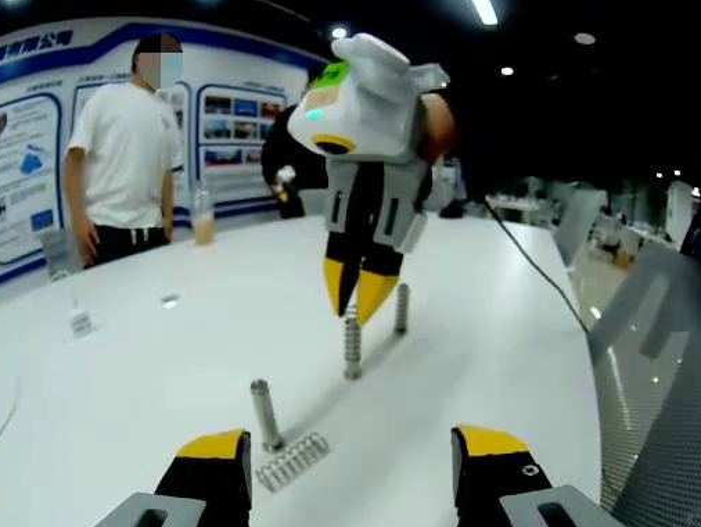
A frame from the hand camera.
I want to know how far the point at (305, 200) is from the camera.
Approximately 1545 mm.
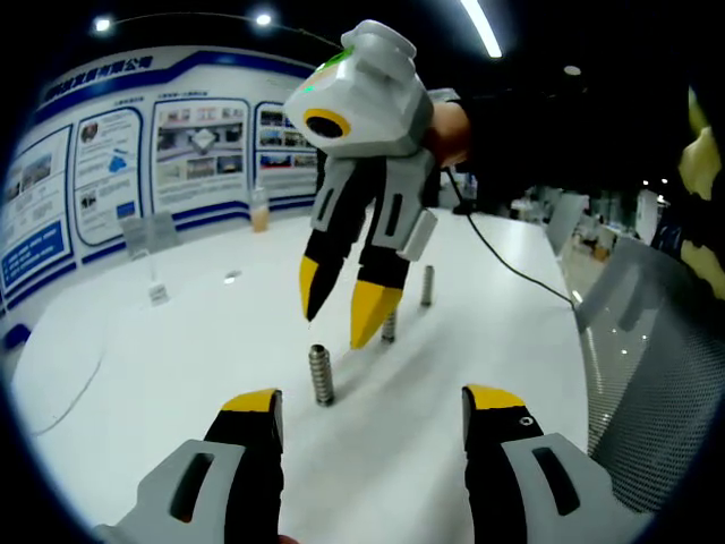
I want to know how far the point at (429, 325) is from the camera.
Approximately 290 mm.
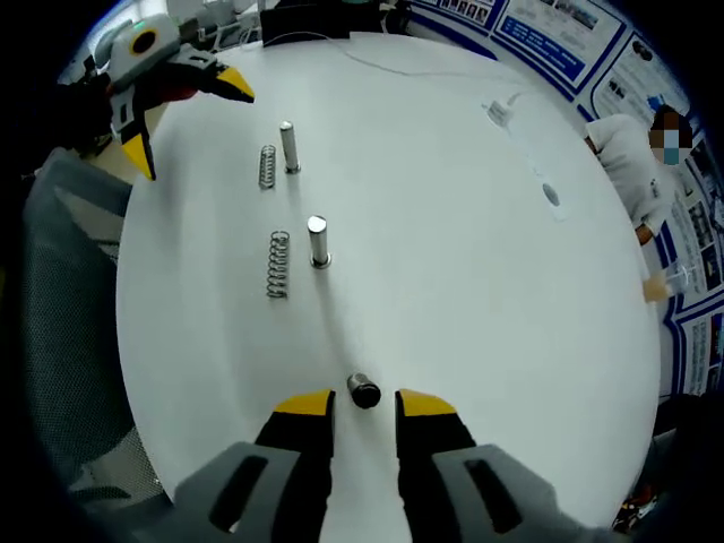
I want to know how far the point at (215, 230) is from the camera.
Approximately 186 mm.
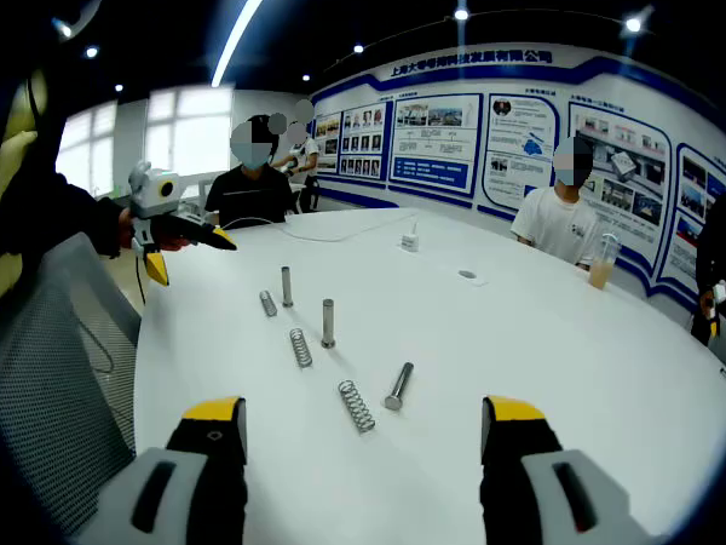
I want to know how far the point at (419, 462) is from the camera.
Approximately 155 mm.
